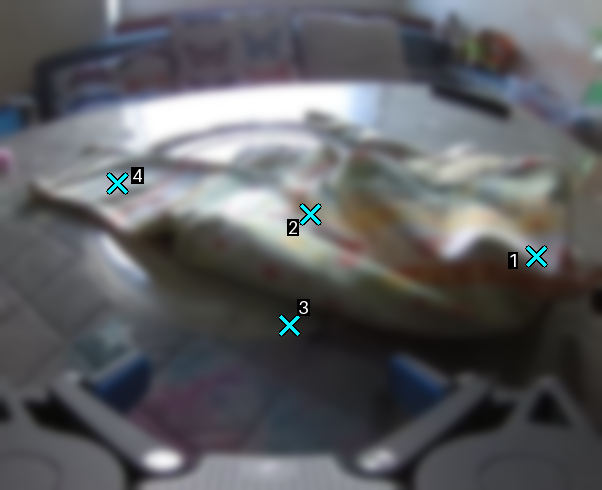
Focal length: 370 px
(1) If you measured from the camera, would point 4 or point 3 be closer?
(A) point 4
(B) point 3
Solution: B
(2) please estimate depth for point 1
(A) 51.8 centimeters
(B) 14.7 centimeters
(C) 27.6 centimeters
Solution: B
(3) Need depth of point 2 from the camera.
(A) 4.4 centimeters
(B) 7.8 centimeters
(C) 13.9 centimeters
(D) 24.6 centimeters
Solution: D
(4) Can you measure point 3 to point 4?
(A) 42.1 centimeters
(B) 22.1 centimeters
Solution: B
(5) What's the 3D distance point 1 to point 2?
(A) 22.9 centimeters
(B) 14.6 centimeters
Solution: B
